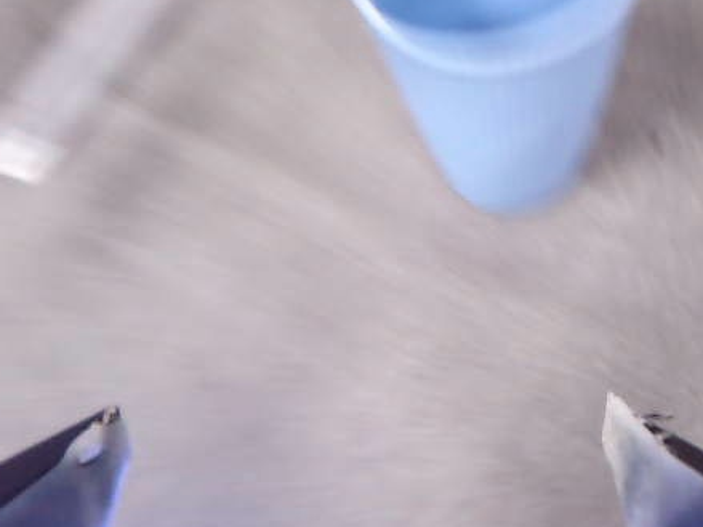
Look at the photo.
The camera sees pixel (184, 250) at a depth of 12.6 in.
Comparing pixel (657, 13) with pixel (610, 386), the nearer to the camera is pixel (610, 386).
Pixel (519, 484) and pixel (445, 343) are 2.3 in apart.
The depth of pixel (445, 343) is 10.9 in.
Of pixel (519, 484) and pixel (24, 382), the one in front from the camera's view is pixel (519, 484).
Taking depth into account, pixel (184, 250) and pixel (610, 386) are 7.3 in apart.
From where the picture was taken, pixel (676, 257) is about 10.6 in away.
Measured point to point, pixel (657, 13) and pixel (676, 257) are 4.4 in apart.
